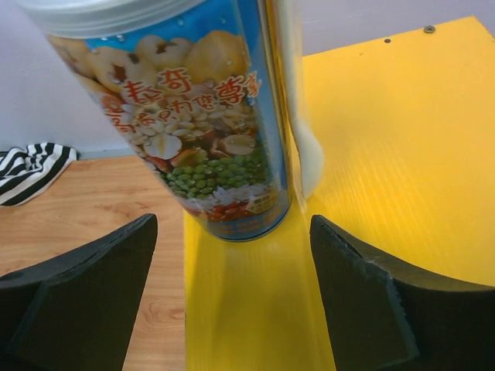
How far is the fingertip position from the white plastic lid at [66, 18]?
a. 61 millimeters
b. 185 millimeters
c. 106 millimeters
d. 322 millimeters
c

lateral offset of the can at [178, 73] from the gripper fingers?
Left: 11 millimeters.

